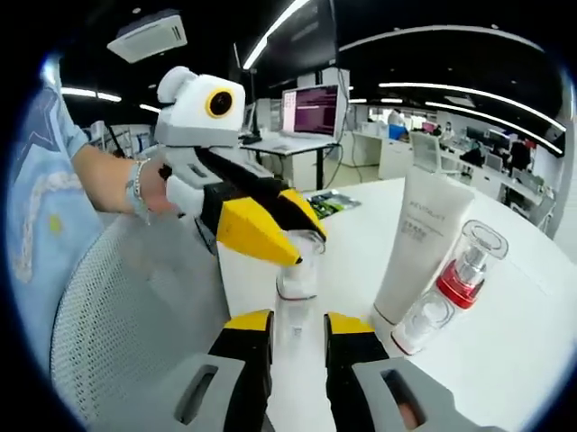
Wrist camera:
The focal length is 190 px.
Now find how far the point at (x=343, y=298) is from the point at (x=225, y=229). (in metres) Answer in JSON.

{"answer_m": 0.202}

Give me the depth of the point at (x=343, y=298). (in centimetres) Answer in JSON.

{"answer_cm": 24.4}

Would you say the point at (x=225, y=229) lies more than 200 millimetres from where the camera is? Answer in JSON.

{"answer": false}

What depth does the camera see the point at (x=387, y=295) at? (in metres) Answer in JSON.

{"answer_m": 0.168}

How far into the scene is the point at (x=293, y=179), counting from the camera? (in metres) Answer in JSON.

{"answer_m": 1.998}

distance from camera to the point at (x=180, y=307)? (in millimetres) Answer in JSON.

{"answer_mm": 220}

